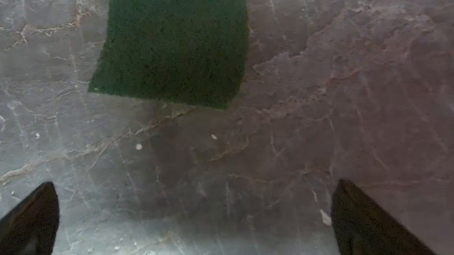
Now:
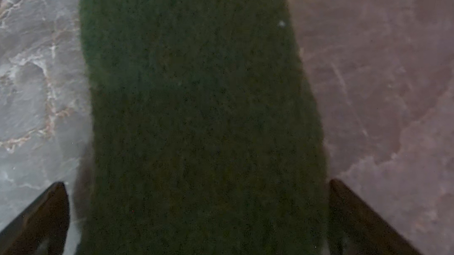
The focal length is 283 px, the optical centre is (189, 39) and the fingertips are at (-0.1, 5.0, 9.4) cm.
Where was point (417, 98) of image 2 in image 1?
[320, 18]
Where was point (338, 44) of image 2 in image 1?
out of view
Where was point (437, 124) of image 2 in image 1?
[332, 34]
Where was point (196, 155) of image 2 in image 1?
[169, 20]
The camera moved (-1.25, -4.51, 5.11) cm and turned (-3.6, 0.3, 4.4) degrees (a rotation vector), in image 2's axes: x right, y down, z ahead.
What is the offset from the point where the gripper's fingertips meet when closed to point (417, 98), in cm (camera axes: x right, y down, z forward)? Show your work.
In image 1: (320, 18)
Lens distortion: small
Corrected for the turn = (320, 18) rotated by (3.6, -0.3, -4.4) degrees = (317, -10)
Shift in y = -10 - 98 = -108 px
Pixels from centre = -10 - 39 = -49 px
Depth = (focal length × move down - pixels from centre × move ahead) / shift = (283 × (-4.51) - (-49) × 5.11) / (-108) = (-1276.33 - (-250.39)) / (-108) = -1025.94 / (-108) = 9.5 cm
Right of the camera = (x - centre x) × depth / focal length = (417 - 189) × 9.5 / 283 = 7.7 cm
Down from the camera = (y - centre y) × depth / focal length = (98 - 39) × 9.5 / 283 = 2.0 cm
From the fingertips = (right, down, depth) - fingertips = (7.7, 2.0, 9.5) - (-0.1, 5.0, 9.4) = (7.8, -3.0, 0.1) cm
If I closed now, would that point be between the fingertips? no
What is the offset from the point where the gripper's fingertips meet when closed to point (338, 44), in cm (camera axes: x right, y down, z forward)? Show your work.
In image 1: out of view, so can't triangulate
Depth by eye ≈ 10.5 cm
Right of the camera = (x - centre x) × depth / focal length = (338 - 189) × 10.5 / 283 = 5.5 cm
Down from the camera = (y - centre y) × depth / focal length = (44 - 39) × 10.5 / 283 = 0.2 cm
From the fingertips = (right, down, depth) - fingertips = (5.5, 0.2, 10.5) - (-0.1, 5.0, 9.4) = (5.6, -4.8, 1.1) cm
If I closed now, would that point be between the fingertips? no
